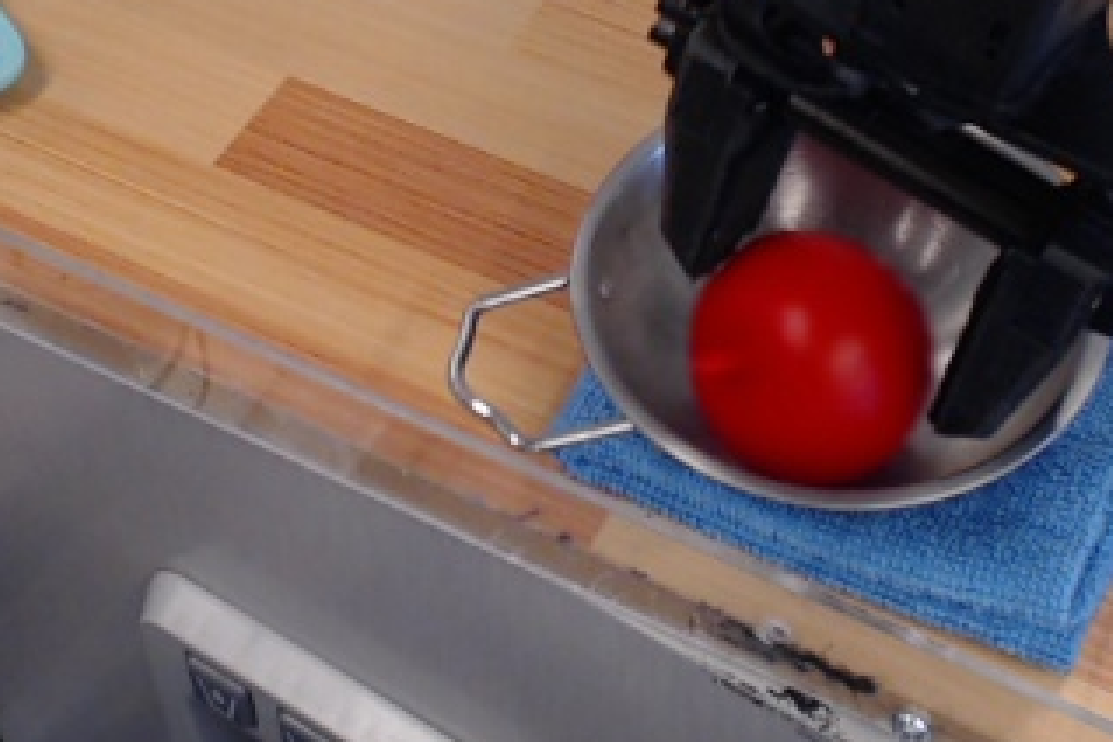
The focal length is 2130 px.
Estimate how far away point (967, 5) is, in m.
0.326
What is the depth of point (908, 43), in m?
0.337
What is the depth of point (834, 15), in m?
0.346
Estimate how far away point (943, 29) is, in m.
0.331
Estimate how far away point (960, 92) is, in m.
0.335
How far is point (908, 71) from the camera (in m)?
0.339
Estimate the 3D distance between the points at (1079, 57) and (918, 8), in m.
0.035
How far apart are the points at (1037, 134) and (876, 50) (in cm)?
2.8
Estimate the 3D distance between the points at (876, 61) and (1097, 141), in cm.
3.7
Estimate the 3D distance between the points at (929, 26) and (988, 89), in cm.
1.3
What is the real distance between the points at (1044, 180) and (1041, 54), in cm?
3.5
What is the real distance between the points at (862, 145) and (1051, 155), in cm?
3.8
